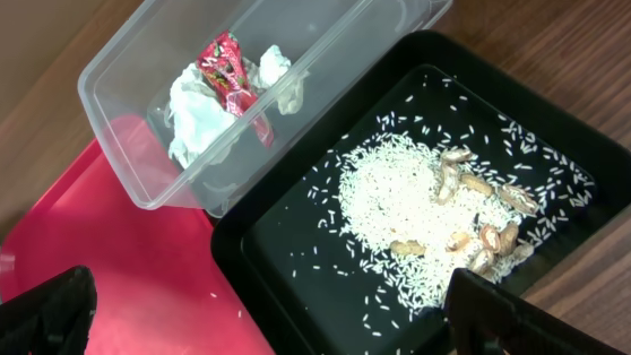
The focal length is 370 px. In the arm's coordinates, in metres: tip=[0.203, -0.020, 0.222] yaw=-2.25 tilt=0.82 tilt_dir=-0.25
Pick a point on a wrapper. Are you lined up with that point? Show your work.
Wrapper: at (227, 72)
Spot straight below the gripper: (387, 271)
Gap right in the image ≈ -0.137 m
Gap up in the image ≈ 0.193 m
Image right, in the arm's axes = (cos(yaw), sin(yaw)) = (cos(-2.25), sin(-2.25)) = (-0.628, -0.778)
Image up, in the arm's axes = (-sin(yaw), cos(yaw)) = (0.778, -0.628)
Move = gap right × image right + gap up × image up = -0.137 × (-0.628, -0.778) + 0.193 × (0.778, -0.628) = (0.236, -0.015) m
Target = tip + move = (0.203, -0.020) + (0.236, -0.015) = (0.439, -0.035) m
Distance to move = √(0.236² + (-0.015)²) = 0.236 m
Lined up (within 0.02 m)? 0.236 ≥ 0.02, so no
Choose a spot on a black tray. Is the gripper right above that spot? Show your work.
Black tray: at (286, 244)
Spot straight below the gripper: (387, 271)
Gap right in the image ≈ -0.087 m
Gap up in the image ≈ 0.024 m
Image right, in the arm's axes = (cos(yaw), sin(yaw)) = (cos(-2.25), sin(-2.25)) = (-0.628, -0.778)
Image up, in the arm's axes = (-sin(yaw), cos(yaw)) = (0.778, -0.628)
Move = gap right × image right + gap up × image up = -0.087 × (-0.628, -0.778) + 0.024 × (0.778, -0.628) = (0.073, 0.053) m
Target = tip + move = (0.203, -0.020) + (0.073, 0.053) = (0.276, 0.033) m
Distance to move = √(0.073² + 0.053²) = 0.090 m
Lined up (within 0.02 m)? 0.090 ≥ 0.02, so no
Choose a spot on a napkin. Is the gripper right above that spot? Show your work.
Napkin: at (195, 118)
Spot straight below the gripper: (387, 271)
Gap right in the image ≈ -0.161 m
Gap up in the image ≈ 0.141 m
Image right, in the arm's axes = (cos(yaw), sin(yaw)) = (cos(-2.25), sin(-2.25)) = (-0.628, -0.778)
Image up, in the arm's axes = (-sin(yaw), cos(yaw)) = (0.778, -0.628)
Move = gap right × image right + gap up × image up = -0.161 × (-0.628, -0.778) + 0.141 × (0.778, -0.628) = (0.211, 0.037) m
Target = tip + move = (0.203, -0.020) + (0.211, 0.037) = (0.414, 0.017) m
Distance to move = √(0.211² + 0.037²) = 0.214 m
Lined up (within 0.02 m)? 0.214 ≥ 0.02, so no
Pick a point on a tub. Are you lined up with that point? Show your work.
Tub: at (139, 106)
Spot straight below the gripper: (387, 271)
Gap right in the image ≈ -0.260 m
Gap up in the image ≈ 0.181 m
Image right, in the arm's axes = (cos(yaw), sin(yaw)) = (cos(-2.25), sin(-2.25)) = (-0.628, -0.778)
Image up, in the arm's axes = (-sin(yaw), cos(yaw)) = (0.778, -0.628)
Move = gap right × image right + gap up × image up = -0.260 × (-0.628, -0.778) + 0.181 × (0.778, -0.628) = (0.304, 0.089) m
Target = tip + move = (0.203, -0.020) + (0.304, 0.089) = (0.507, 0.069) m
Distance to move = √(0.304² + 0.089²) = 0.317 m
Lined up (within 0.02 m)? 0.317 ≥ 0.02, so no
